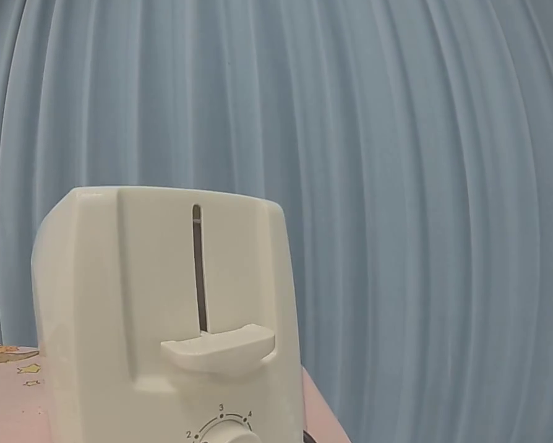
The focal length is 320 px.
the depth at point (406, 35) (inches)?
38.7 in
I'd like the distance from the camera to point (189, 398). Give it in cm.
11.4 cm
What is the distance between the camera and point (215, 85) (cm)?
100.5 cm
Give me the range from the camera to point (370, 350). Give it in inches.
34.5 in
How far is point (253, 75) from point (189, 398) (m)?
0.976 m
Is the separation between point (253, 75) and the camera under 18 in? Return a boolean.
false
